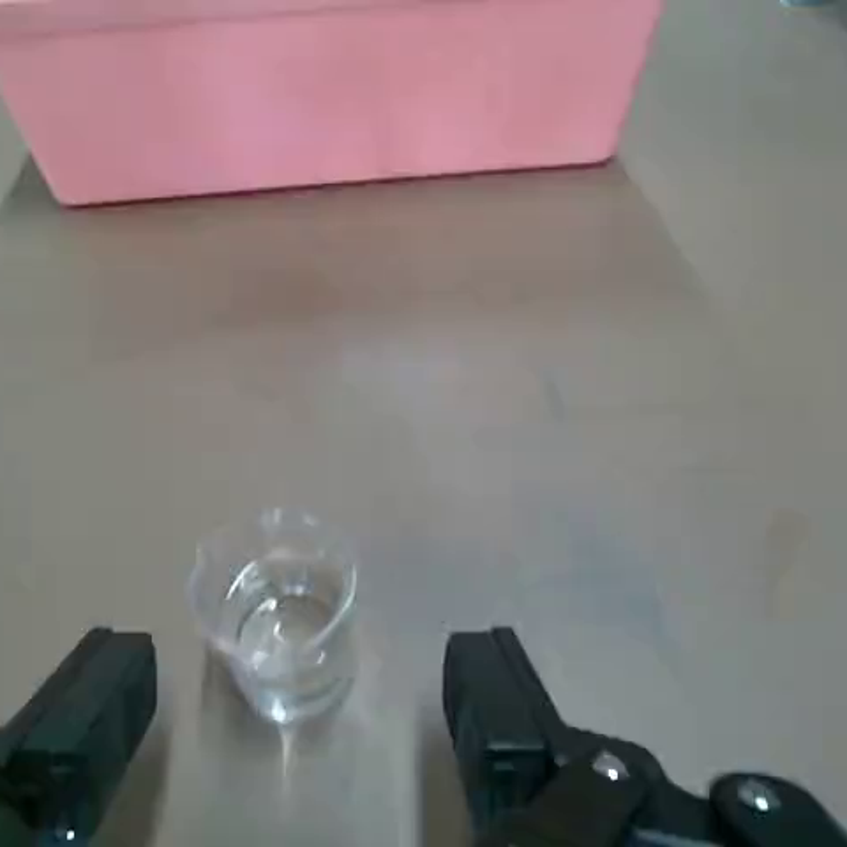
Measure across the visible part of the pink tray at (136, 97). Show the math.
True size ≈ 29.9 cm
Opposite edges: (6, 102), (629, 102)
Apparent size = 629 - 6 = 623 px
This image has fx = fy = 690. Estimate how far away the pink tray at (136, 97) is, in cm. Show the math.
Distance from the camera = focal length * true size / apparent size = 690 * 29.9 / 623 = 33.1 cm
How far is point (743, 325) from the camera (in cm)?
27.3
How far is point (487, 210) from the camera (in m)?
0.339
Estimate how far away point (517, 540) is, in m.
0.215
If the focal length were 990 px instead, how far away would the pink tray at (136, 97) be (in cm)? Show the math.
Distance from the camera = focal length * true size / apparent size = 990 * 29.9 / 623 = 47.5 cm
